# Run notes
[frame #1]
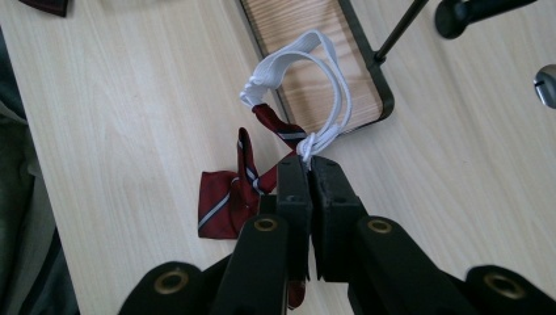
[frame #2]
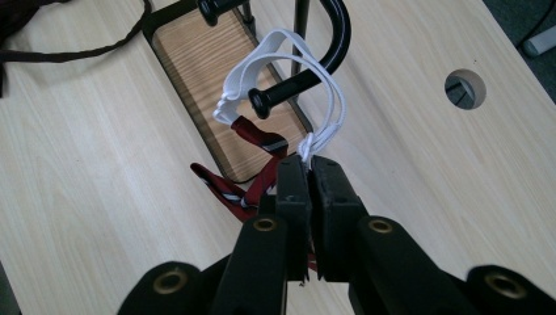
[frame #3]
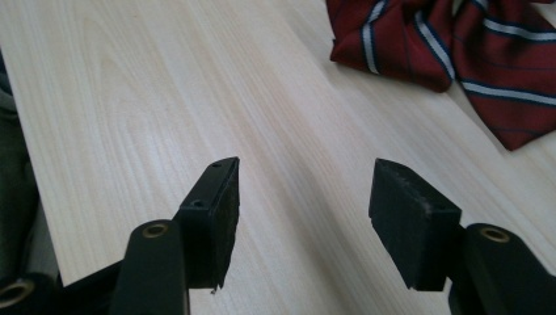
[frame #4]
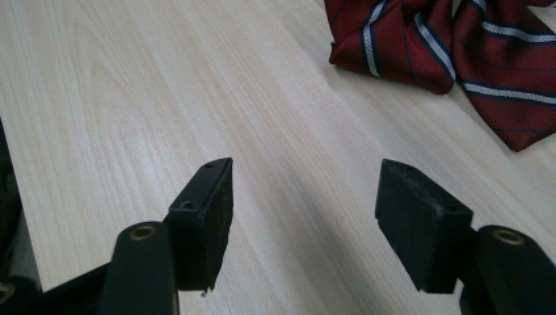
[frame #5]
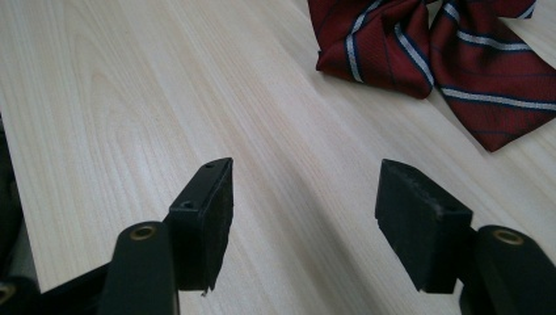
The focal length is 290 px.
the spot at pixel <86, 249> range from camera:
158 mm
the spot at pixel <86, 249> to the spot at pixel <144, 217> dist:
36 mm
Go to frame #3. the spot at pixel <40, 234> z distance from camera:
239 mm
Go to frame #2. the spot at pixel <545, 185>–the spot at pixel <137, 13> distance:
491 mm
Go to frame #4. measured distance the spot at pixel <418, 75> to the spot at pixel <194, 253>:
140 mm
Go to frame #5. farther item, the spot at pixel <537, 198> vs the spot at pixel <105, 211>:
the spot at pixel <105, 211>
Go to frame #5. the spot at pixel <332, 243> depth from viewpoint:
146 mm
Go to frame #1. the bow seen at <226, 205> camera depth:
260 mm
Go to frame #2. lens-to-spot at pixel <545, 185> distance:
310 mm
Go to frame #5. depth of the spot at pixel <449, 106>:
163 mm
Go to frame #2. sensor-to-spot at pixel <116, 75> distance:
309 mm
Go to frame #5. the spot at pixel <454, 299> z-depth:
117 mm
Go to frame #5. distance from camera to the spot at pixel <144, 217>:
161 mm
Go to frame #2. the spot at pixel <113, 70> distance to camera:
309 mm
